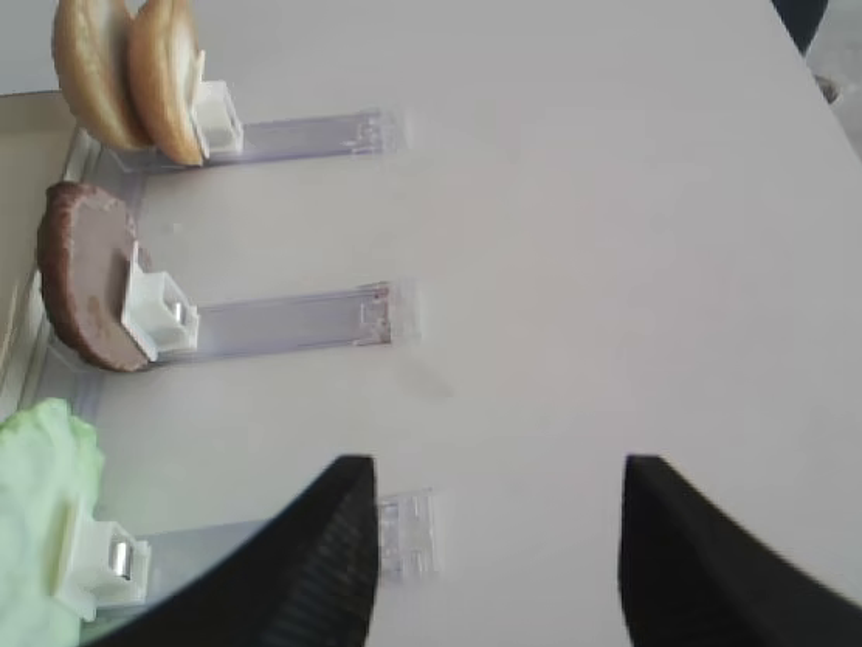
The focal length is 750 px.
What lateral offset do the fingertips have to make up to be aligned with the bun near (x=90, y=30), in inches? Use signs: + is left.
+8.1
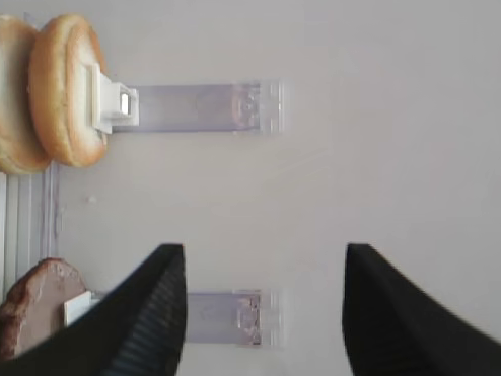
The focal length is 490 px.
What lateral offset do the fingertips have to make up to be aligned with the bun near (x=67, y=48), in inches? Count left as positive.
+4.2
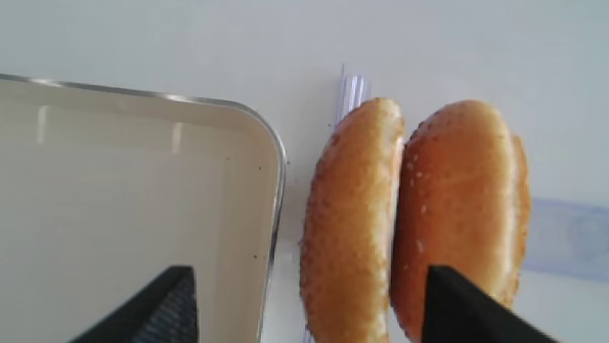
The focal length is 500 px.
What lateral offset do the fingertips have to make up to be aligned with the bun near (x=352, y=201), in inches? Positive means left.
-0.5
